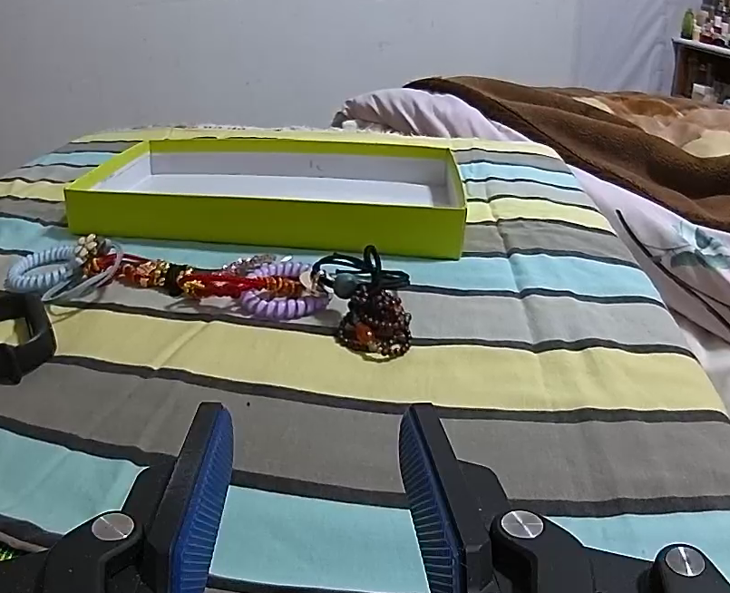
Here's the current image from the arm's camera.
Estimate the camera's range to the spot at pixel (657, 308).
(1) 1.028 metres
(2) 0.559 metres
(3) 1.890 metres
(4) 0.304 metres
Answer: 4
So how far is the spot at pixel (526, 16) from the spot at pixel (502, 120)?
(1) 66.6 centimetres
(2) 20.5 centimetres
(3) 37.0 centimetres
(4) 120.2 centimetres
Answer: 4
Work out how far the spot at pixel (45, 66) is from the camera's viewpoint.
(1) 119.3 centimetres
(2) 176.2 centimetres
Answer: 1
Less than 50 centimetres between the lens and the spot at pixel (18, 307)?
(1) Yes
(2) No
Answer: 1
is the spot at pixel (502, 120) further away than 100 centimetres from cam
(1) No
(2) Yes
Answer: 1
